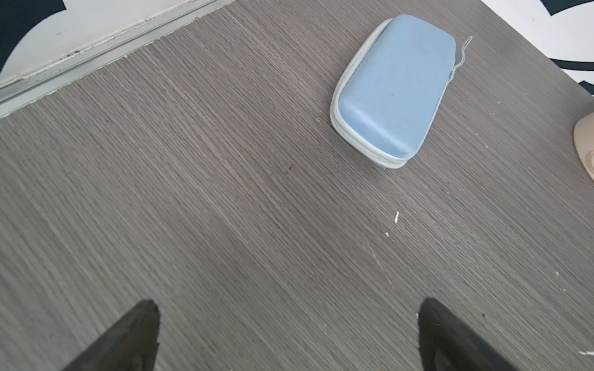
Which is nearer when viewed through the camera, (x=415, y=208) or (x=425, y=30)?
(x=415, y=208)

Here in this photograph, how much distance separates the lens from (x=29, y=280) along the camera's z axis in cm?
15.1

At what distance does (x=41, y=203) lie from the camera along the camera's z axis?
0.540 feet

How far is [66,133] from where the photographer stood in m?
0.182

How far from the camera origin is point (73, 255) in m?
0.161

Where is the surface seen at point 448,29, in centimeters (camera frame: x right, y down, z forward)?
(19.6, -19.0, 36.7)

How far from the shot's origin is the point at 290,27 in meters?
0.280

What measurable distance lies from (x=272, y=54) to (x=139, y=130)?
137 millimetres

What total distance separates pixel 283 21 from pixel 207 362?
0.915 ft

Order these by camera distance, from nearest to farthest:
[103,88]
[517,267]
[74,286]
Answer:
[74,286], [103,88], [517,267]

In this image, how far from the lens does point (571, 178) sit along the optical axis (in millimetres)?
331

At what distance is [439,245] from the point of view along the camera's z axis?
244mm

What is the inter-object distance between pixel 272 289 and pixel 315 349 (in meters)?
0.042

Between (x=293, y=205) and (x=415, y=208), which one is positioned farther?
(x=415, y=208)

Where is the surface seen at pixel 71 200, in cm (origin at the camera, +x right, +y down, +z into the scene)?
(-14.2, 0.9, 17.0)

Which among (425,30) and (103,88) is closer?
(103,88)

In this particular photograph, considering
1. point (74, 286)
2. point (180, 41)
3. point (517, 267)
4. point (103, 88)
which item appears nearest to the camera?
point (74, 286)

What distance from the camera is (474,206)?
10.65 inches

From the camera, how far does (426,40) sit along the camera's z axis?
0.893 feet

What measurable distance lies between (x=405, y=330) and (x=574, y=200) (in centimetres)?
25.4

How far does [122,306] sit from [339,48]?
278 mm

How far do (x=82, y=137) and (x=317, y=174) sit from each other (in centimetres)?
17.2

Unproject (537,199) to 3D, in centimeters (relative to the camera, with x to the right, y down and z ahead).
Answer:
(23.8, 1.2, 30.1)
